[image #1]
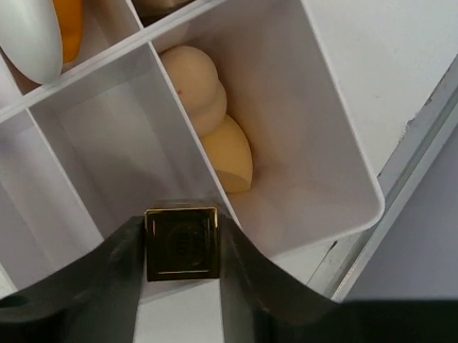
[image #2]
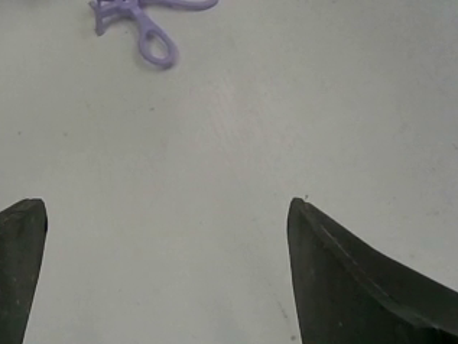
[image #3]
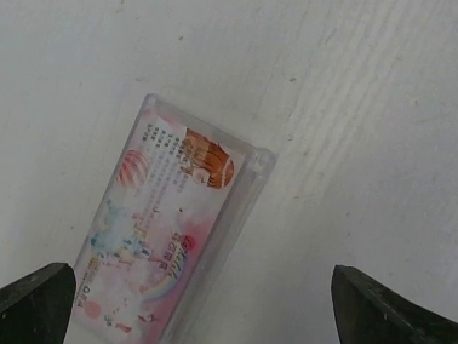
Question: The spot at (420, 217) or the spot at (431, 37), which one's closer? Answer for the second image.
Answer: the spot at (420, 217)

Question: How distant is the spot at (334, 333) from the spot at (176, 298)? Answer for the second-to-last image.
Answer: 24.5cm

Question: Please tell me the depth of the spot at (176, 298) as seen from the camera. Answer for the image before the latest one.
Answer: 34.3cm

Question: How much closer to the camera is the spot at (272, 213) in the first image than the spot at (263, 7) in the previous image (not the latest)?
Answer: 23.5cm

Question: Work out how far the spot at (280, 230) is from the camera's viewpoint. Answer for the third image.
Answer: 21.1cm

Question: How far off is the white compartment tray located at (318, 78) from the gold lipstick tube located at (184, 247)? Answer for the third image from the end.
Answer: 7.6cm

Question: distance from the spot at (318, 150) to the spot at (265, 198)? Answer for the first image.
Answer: 5.2cm

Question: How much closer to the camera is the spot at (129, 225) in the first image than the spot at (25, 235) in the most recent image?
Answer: 11.7cm

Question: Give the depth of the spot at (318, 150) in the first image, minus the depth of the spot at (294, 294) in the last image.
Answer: -3.3cm

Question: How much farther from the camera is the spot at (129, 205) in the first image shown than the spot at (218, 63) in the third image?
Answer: 3.9cm

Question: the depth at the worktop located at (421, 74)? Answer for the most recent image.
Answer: 19.6cm

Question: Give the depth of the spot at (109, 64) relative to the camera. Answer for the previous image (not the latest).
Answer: 43.1cm

